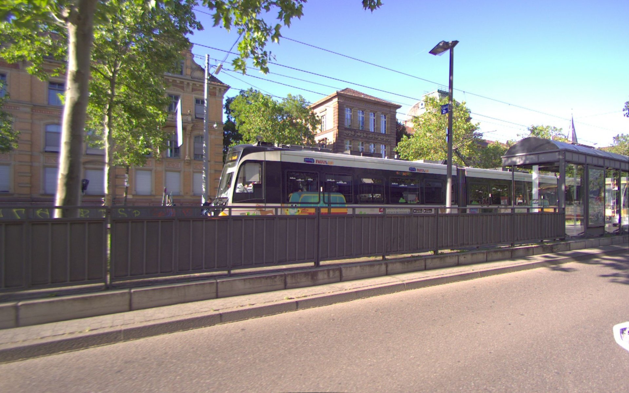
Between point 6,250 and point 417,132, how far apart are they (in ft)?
146

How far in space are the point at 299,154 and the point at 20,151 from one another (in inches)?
1259

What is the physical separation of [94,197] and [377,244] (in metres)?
35.9

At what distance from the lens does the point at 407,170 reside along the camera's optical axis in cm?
1584

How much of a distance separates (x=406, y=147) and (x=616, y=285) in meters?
36.5

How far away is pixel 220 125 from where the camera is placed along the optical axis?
123 ft

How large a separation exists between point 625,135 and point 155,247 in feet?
323

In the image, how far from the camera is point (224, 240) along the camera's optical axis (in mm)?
4477

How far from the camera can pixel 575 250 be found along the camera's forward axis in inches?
349

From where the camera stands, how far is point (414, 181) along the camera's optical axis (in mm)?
19293

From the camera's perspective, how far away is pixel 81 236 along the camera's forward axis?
3631 millimetres

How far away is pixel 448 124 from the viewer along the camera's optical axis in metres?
7.17

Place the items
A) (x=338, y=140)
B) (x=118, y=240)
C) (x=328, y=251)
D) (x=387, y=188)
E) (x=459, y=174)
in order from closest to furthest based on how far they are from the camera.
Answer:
(x=118, y=240), (x=328, y=251), (x=387, y=188), (x=459, y=174), (x=338, y=140)

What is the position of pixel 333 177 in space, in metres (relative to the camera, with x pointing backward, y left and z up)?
(-13.47, -0.67, 0.86)

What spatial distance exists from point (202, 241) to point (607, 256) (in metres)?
10.5

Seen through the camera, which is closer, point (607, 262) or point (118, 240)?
point (118, 240)

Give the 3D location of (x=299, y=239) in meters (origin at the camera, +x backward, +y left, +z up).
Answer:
(-5.10, 0.28, -0.61)

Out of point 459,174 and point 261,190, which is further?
point 459,174

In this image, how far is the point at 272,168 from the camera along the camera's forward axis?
12.3m

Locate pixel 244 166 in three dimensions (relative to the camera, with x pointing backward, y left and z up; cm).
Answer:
(-1182, 264, 112)

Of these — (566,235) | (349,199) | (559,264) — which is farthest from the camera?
(349,199)

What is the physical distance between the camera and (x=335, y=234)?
539 centimetres

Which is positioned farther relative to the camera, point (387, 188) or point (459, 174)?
point (459, 174)
